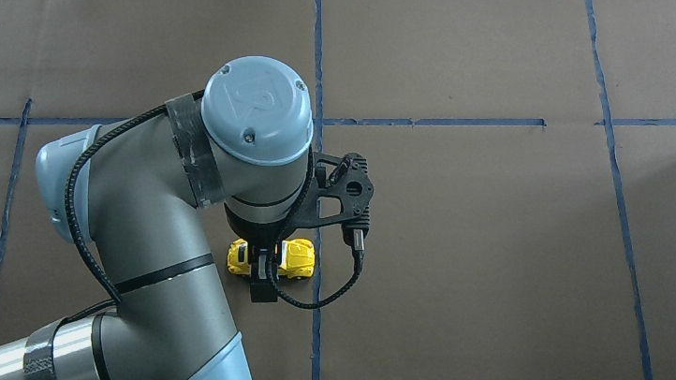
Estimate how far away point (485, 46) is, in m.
0.943
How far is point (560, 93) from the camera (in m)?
0.923
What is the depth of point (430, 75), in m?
0.927
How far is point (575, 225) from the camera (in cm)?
85.1
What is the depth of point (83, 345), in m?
0.445
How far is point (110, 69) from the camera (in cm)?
92.9
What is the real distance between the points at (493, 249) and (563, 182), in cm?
13.7
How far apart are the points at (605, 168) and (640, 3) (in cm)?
28.6
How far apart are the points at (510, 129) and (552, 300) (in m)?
0.239
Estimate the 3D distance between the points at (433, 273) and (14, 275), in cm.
52.5
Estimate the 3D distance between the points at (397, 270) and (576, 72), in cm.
39.3
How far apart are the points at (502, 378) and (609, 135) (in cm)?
36.7
